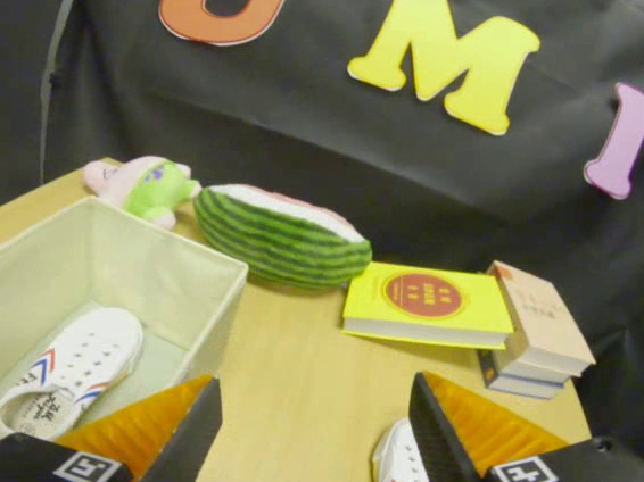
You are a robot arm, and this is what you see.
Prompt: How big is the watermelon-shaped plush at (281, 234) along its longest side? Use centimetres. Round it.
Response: close to 29 centimetres

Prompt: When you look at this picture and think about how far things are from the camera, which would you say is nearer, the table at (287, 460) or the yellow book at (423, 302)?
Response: The table is nearer.

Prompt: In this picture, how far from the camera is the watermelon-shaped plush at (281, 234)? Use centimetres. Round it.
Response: I'd estimate 51 centimetres.

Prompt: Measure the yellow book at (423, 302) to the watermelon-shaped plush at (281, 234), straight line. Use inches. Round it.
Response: Just about 10 inches.

